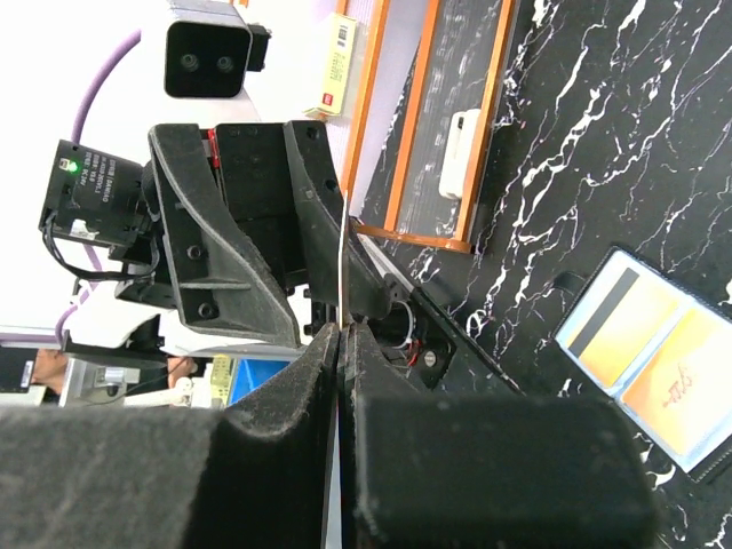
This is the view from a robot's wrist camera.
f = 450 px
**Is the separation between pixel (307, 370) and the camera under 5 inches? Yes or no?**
yes

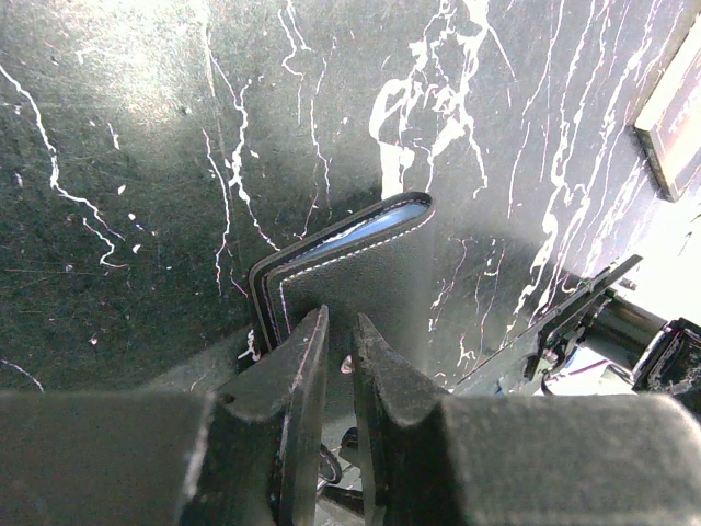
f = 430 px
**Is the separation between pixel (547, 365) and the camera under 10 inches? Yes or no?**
no

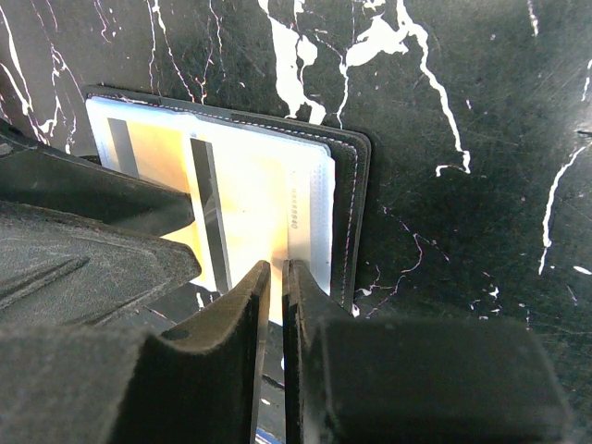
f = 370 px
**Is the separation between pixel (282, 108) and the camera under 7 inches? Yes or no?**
yes

